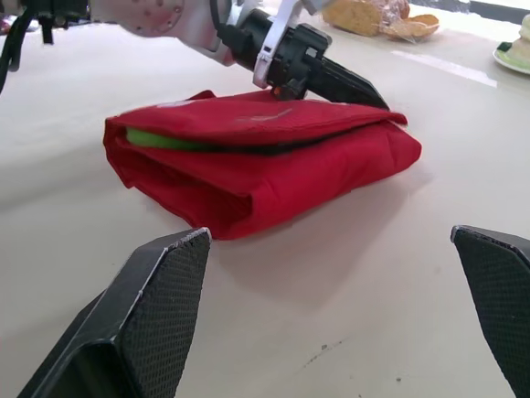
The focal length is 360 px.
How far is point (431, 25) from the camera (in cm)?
54.6
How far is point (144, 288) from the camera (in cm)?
6.5
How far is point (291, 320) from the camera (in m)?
0.19
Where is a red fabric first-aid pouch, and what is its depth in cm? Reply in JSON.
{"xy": [327, 148], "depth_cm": 23.1}
